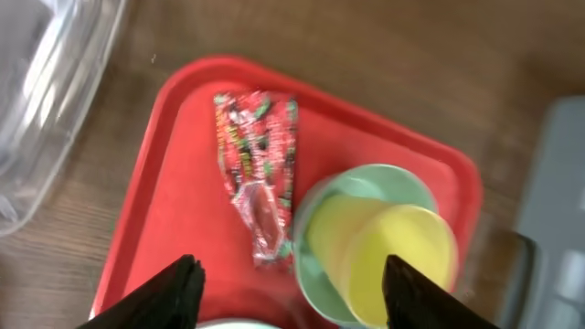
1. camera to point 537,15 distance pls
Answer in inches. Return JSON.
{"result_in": 12.5}
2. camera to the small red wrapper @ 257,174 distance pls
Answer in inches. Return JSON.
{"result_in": 8.6}
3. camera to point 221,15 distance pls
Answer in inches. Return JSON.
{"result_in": 8.3}
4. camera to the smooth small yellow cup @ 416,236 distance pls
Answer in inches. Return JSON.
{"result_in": 7.1}
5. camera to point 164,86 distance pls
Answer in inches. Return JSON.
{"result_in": 7.4}
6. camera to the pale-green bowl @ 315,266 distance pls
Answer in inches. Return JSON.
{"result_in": 8.4}
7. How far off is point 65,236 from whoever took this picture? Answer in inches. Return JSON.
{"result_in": 7.6}
